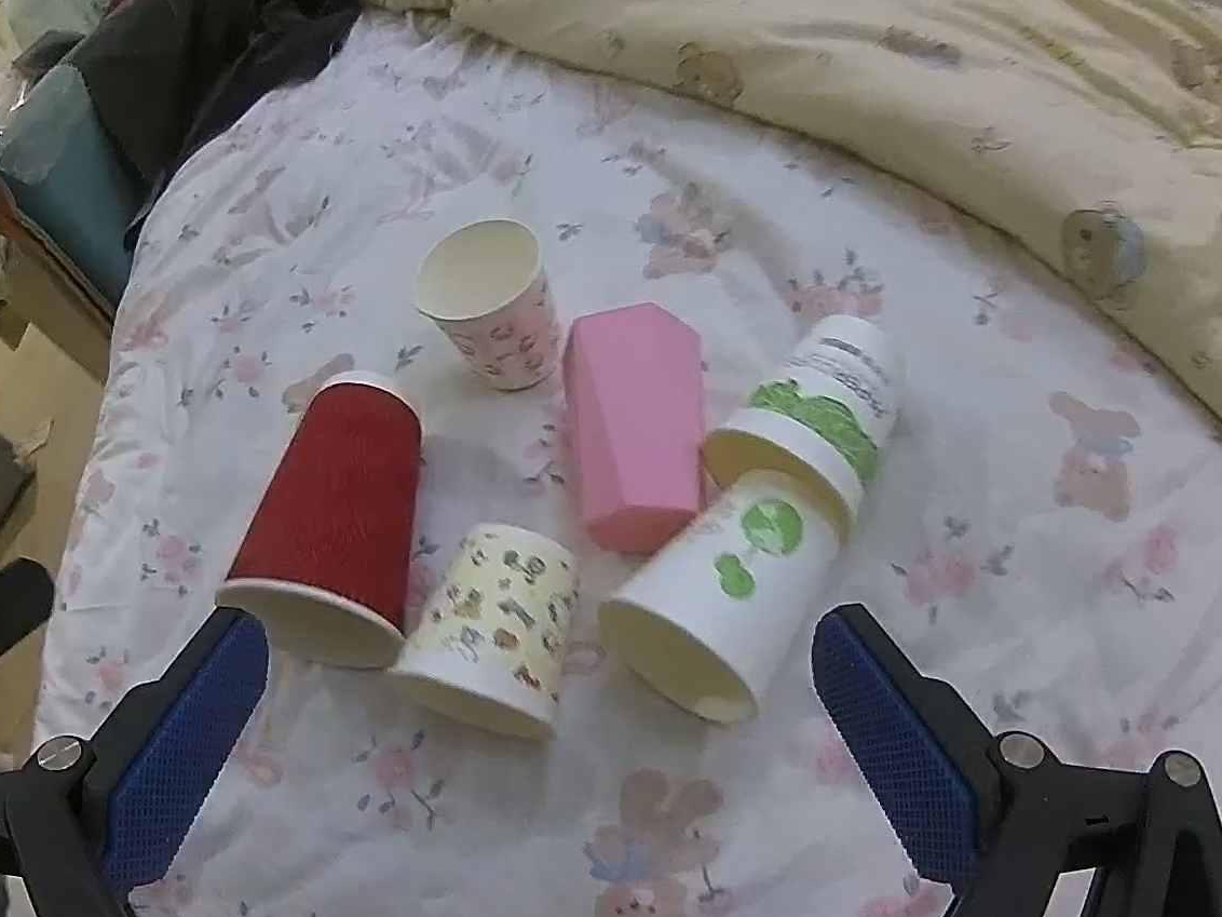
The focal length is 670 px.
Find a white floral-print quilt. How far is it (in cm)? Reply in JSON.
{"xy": [401, 905], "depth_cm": 22.5}
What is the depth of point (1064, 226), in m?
0.247
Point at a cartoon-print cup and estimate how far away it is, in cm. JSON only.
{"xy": [485, 651], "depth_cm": 22.4}
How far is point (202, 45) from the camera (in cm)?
71.2
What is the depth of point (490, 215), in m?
0.450
